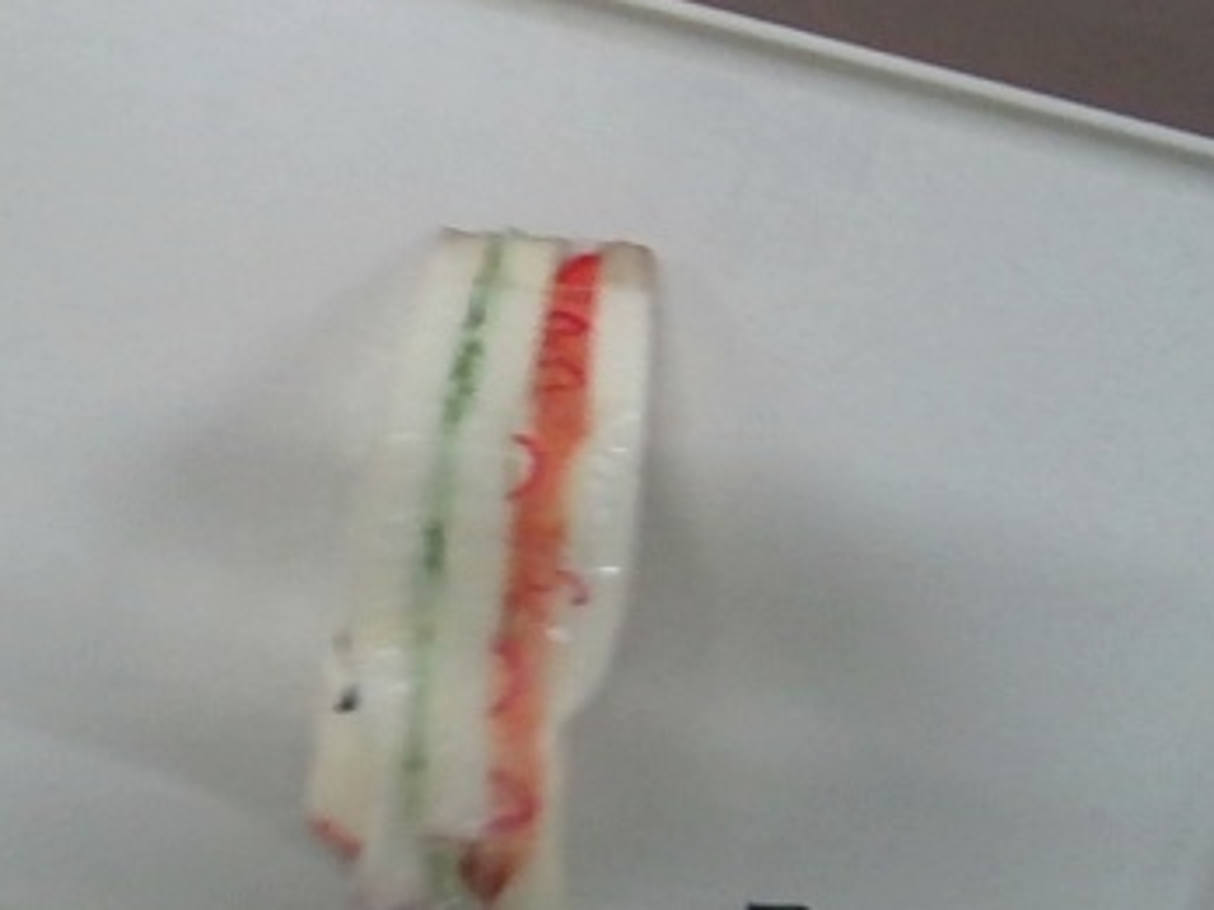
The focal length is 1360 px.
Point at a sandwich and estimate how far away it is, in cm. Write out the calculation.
Location: (498, 596)
Opposite edges: (350, 568), (622, 617)
Span in pixels = √((622 − 350)² + (617 − 568)²) = 276 px
True span ≈ 5.7 cm
Distance from the camera = focal length × true span / span in pixels = 1360 × 5.7 / 276 = 28.1 cm
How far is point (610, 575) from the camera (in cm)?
27.5
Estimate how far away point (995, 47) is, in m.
0.283
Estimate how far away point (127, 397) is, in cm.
30.7
